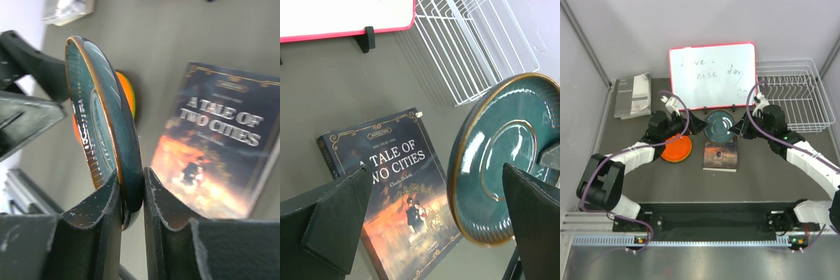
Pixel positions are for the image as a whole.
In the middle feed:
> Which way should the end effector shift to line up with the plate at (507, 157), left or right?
right
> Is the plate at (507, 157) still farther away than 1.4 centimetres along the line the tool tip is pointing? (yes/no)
yes
